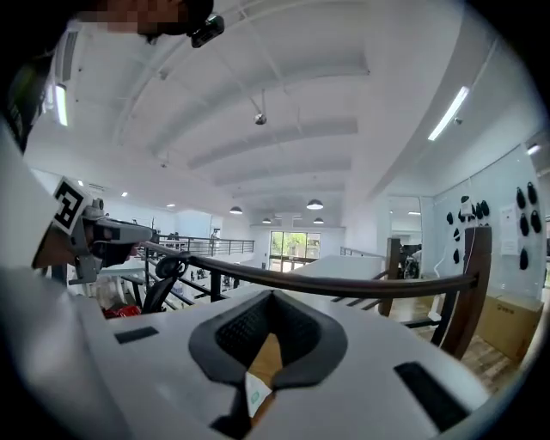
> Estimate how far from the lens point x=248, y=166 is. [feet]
13.7
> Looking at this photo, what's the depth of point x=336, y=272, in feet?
5.7
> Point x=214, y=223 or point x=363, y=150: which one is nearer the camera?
point x=363, y=150
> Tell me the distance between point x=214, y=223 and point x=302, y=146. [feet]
14.8
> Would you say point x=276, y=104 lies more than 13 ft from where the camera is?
no
